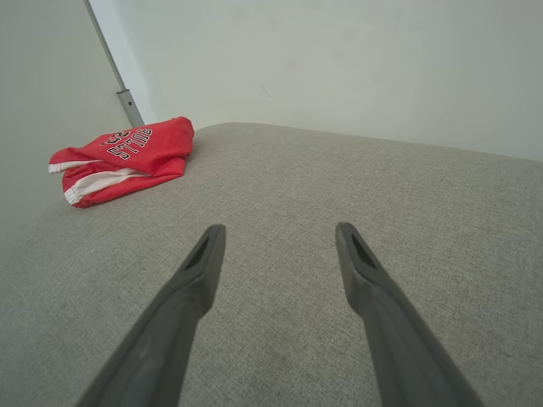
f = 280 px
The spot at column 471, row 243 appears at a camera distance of 17cm.
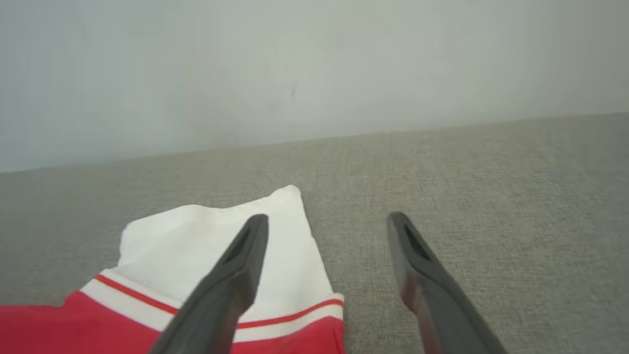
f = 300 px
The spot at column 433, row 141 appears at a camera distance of 26cm.
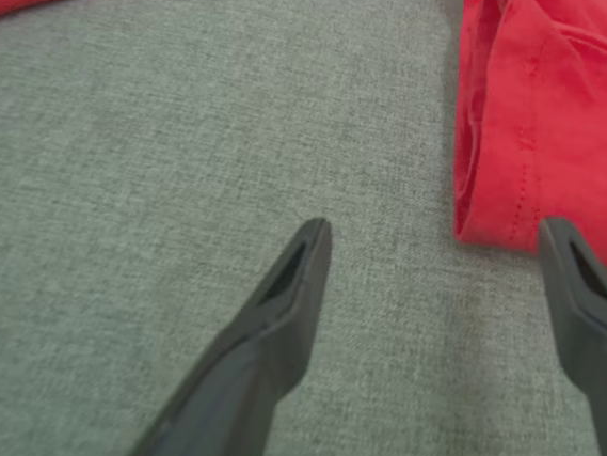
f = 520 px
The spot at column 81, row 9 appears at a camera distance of 19cm.
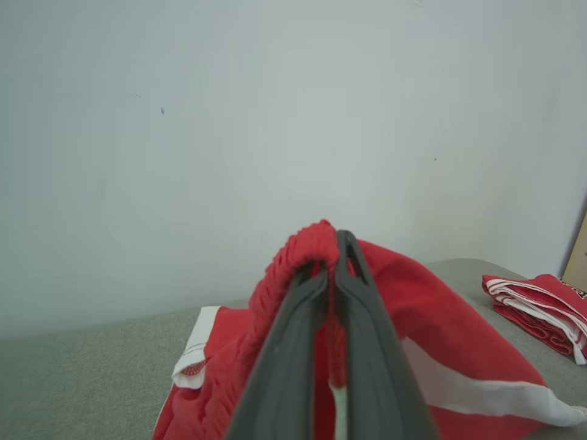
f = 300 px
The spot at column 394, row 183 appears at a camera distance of 61cm.
